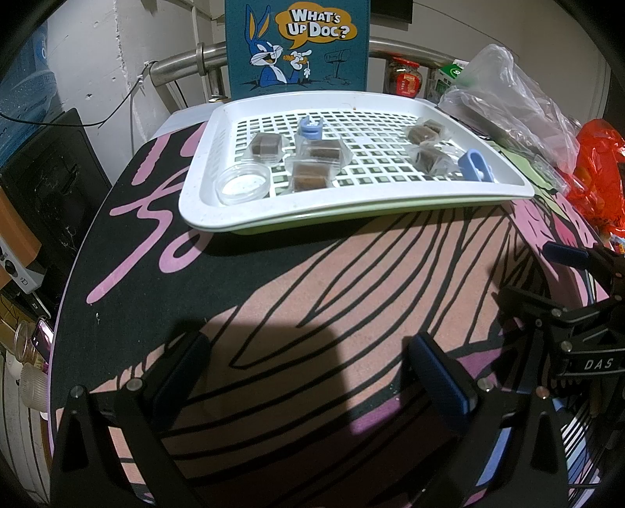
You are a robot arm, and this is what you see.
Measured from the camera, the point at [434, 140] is 213 millimeters away.
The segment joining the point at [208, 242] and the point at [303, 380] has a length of 108 millimeters.
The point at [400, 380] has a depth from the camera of 101 millimeters.
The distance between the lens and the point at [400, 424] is 87 millimeters.
